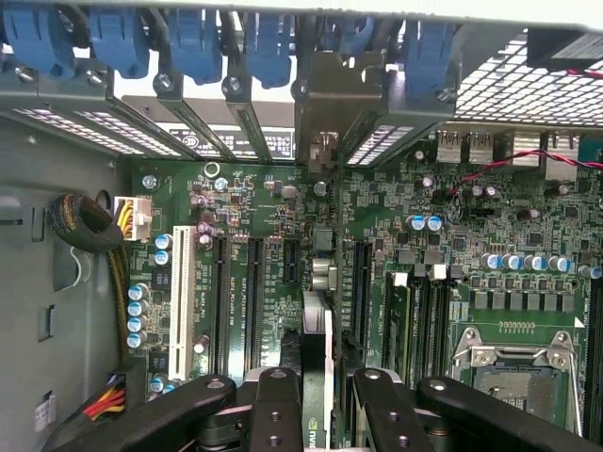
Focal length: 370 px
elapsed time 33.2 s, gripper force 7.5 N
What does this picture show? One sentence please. A black robot gripper is working inside an open computer case, around a card standing upright on the board.
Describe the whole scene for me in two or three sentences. The view looks into an open computer case with a green circuit board covered in slots, capacitors and connectors. A row of blue plastic clips runs along the top by the metal slot brackets, and bundled cables sit on the left. A black gripper reaches in from the bottom, around an upright card near the middle.
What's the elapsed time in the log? The elapsed time is 33.2 s.
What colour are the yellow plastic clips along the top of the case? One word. Blue
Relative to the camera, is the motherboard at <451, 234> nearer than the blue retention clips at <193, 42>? No.
